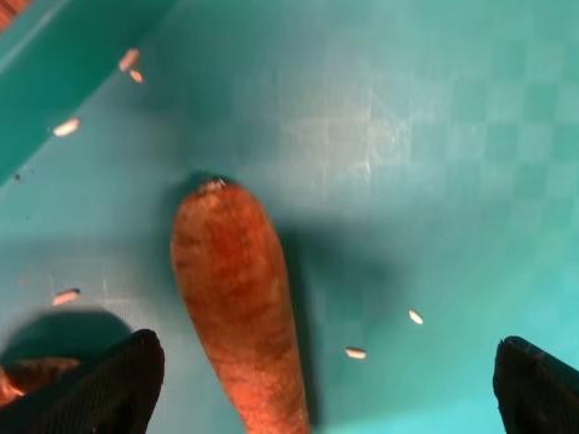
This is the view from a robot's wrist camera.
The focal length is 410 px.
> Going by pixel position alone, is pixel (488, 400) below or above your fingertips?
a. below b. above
a
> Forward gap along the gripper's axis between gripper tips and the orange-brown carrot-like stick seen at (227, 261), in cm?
1.0 cm
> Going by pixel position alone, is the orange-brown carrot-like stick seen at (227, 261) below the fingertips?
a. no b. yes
a
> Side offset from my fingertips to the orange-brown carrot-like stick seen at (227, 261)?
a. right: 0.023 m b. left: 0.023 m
b
